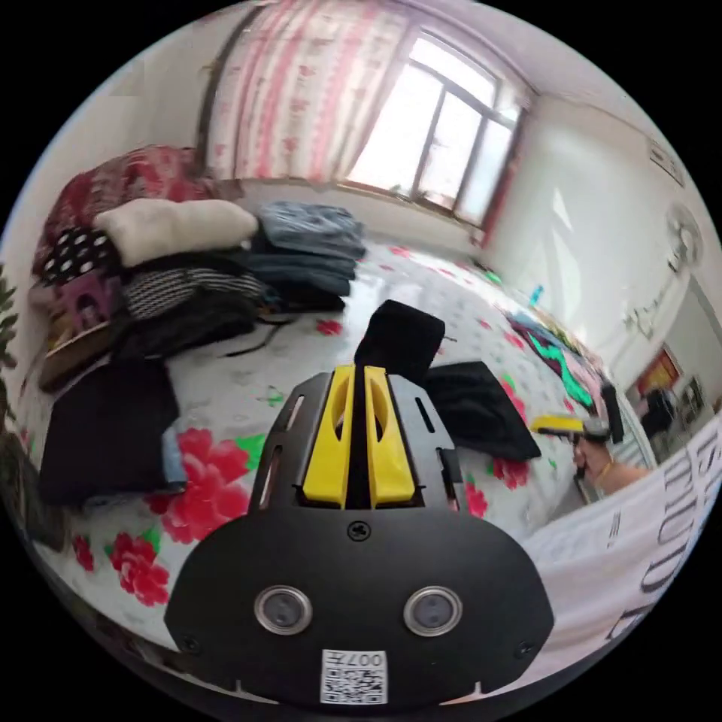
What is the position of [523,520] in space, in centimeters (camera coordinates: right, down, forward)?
(34.8, 33.5, 30.1)

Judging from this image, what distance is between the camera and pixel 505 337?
899 mm

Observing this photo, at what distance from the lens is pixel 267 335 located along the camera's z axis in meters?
0.516

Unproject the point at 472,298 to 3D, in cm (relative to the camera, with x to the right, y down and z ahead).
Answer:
(67.8, -41.8, 116.6)

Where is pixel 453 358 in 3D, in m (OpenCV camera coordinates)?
(0.292, -0.025, 0.648)

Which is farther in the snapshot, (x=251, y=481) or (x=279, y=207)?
(x=279, y=207)

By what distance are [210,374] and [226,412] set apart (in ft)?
0.364

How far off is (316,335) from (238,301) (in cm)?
22.4

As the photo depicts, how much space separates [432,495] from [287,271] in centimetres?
57.0

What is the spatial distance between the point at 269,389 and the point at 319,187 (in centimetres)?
152.6

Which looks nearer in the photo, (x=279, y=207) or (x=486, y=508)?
(x=486, y=508)

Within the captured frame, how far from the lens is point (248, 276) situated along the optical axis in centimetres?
44.5

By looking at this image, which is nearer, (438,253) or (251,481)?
(251,481)

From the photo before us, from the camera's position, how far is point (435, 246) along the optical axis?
1889 millimetres

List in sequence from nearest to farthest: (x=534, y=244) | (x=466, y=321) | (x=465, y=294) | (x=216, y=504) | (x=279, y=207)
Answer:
(x=216, y=504) → (x=279, y=207) → (x=466, y=321) → (x=465, y=294) → (x=534, y=244)

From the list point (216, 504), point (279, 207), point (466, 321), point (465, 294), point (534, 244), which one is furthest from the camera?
point (534, 244)

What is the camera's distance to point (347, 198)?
131.2cm

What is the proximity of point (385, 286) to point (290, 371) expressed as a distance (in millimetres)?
652

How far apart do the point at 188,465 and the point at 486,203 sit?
2779 mm

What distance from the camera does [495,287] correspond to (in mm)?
1628

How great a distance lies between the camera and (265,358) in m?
0.463

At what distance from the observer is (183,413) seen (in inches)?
12.29

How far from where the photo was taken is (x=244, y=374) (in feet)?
1.370
